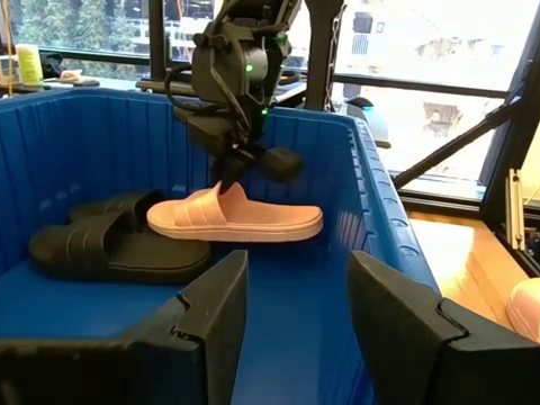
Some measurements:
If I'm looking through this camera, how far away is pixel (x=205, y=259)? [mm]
About 470 millimeters

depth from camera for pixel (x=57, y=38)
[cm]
About 310.3 centimeters

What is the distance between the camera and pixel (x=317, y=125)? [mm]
About 533 millimeters

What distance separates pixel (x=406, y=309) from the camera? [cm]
About 7.0 centimeters

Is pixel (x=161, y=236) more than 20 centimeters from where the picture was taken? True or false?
True

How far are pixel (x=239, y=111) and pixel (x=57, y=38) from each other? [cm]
About 349.0 centimeters

